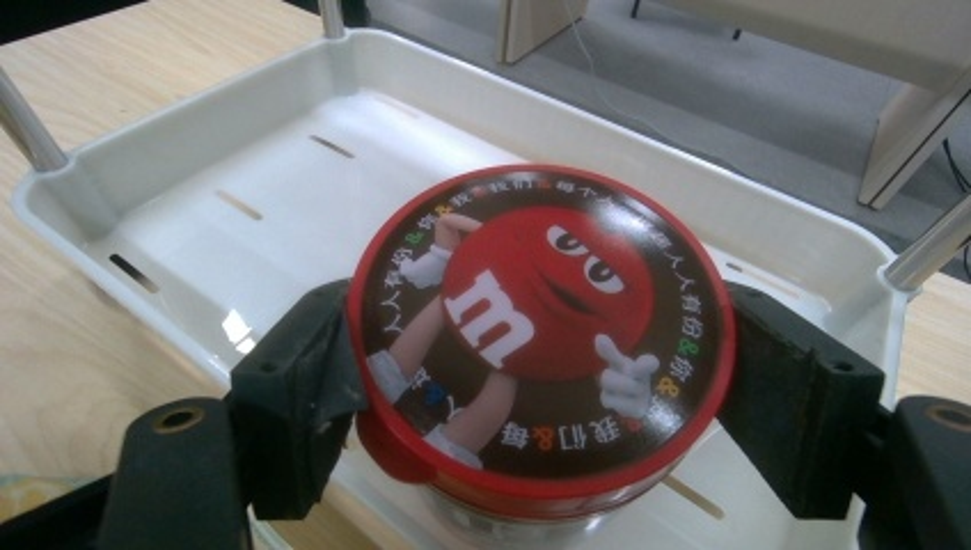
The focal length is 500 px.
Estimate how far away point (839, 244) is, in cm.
21.4
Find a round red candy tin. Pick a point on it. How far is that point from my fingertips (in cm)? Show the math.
Where the fingertips would meet: pixel (523, 303), depth ≈ 11.2 cm
Round red candy tin: pixel (541, 308), depth ≈ 8.2 cm
Ahead = object depth - fingertip depth = 8.2 - 11.2 = -3.0 cm
Right of the fingertips ≈ 0.1 cm
Down from the fingertips ≈ -0.1 cm
Total distance = √(ahead² + right² + down²) = √((-3.0)² + 0.1² + (-0.1)²) = 3.0 cm
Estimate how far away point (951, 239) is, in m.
0.173
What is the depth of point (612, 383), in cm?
7.6
